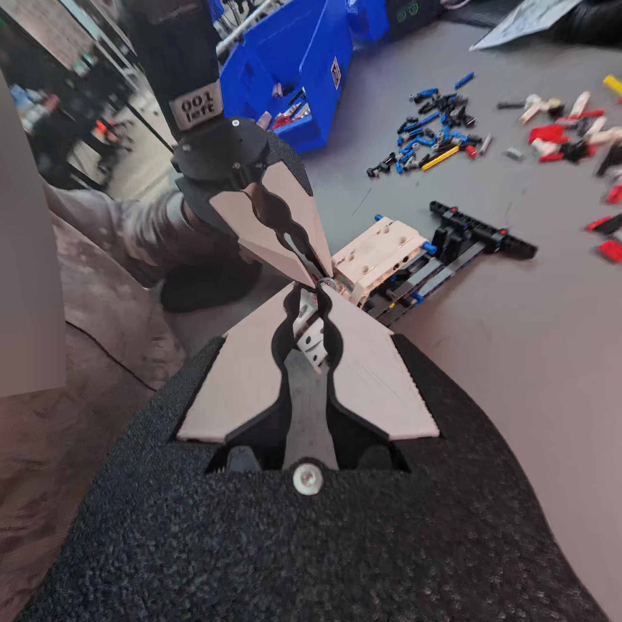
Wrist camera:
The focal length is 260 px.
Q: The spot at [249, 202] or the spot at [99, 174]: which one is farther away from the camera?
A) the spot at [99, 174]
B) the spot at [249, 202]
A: A
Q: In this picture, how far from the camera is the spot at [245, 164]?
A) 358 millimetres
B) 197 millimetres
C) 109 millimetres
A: B
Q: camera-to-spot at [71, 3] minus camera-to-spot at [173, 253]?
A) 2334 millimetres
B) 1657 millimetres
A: A
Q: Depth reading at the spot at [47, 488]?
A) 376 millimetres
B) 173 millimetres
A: B
